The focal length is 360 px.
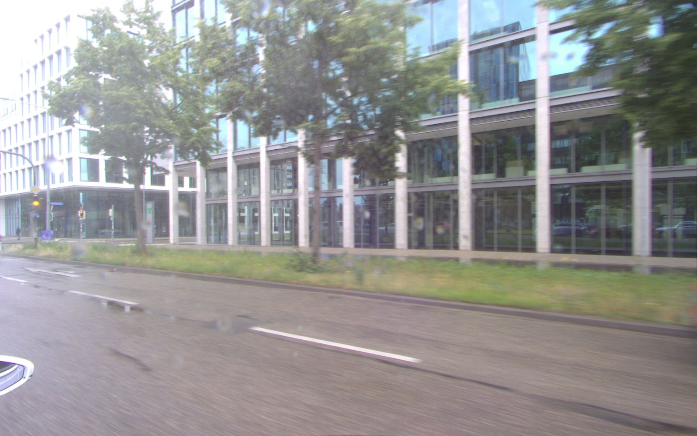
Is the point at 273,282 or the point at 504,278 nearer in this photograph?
the point at 273,282

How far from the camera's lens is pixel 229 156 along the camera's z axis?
95.7ft

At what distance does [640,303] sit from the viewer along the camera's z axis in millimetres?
6469

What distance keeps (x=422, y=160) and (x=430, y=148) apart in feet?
6.66

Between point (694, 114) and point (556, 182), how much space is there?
1235 cm

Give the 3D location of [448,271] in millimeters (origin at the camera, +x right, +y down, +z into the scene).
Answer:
(3192, 1441, 11465)

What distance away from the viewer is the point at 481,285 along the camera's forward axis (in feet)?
26.4

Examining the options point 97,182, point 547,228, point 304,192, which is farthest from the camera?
point 97,182

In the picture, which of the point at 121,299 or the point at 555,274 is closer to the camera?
the point at 121,299

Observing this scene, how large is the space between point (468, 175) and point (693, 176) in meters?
9.41

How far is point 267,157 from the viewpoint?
27.1 m

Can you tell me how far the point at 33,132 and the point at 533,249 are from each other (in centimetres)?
6786

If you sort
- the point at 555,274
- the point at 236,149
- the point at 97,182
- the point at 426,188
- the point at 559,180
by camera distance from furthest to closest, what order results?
the point at 97,182 > the point at 236,149 > the point at 426,188 > the point at 559,180 > the point at 555,274

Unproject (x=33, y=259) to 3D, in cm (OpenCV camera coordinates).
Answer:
(-1469, 157, 1662)

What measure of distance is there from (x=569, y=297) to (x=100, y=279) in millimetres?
11992

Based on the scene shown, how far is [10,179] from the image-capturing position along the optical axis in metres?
57.1

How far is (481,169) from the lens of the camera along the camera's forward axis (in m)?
22.1

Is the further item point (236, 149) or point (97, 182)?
point (97, 182)

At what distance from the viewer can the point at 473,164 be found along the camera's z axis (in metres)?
20.9

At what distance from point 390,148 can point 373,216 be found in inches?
598

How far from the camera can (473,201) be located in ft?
68.4

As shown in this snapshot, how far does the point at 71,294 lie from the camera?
8072mm

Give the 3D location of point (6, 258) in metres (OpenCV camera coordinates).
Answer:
(-16.46, 1.56, 17.12)
